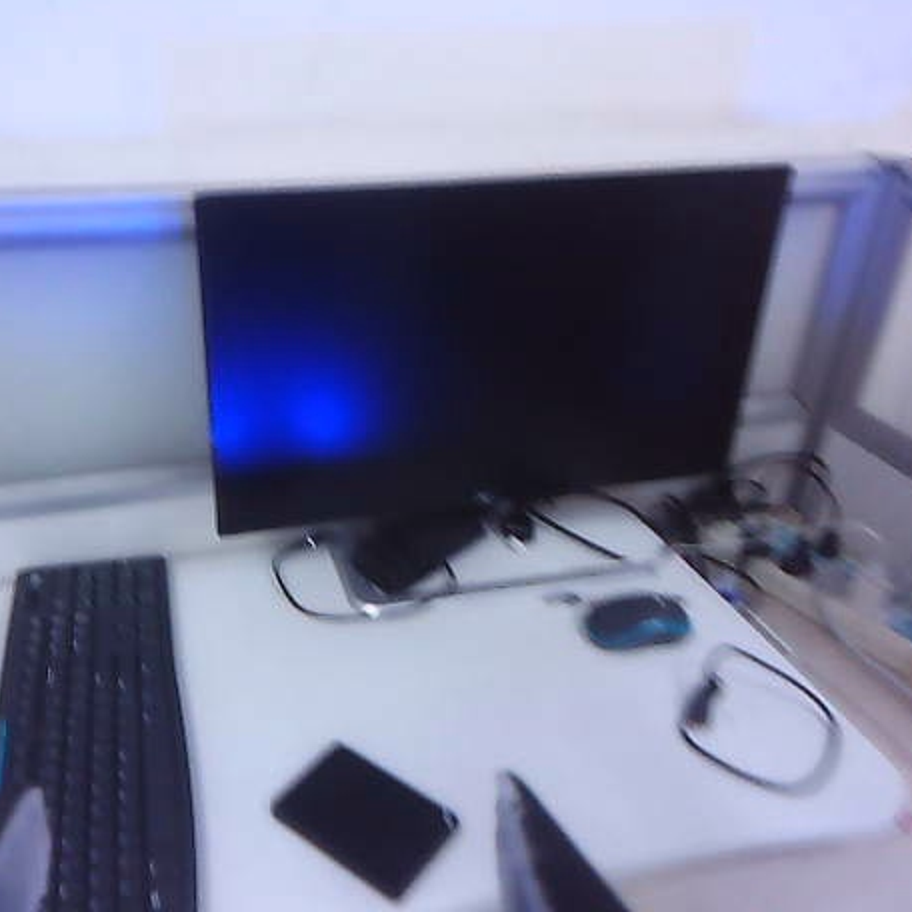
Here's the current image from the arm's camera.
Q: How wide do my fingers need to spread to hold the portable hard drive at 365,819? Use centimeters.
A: 7.9 centimeters.
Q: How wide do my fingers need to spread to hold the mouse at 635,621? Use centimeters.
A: 5.1 centimeters.
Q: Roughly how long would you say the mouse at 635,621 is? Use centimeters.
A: 9.7 centimeters.
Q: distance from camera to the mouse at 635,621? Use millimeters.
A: 843 millimeters.
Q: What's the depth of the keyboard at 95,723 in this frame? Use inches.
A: 28.6 inches.
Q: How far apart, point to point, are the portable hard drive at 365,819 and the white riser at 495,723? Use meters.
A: 0.153 meters.
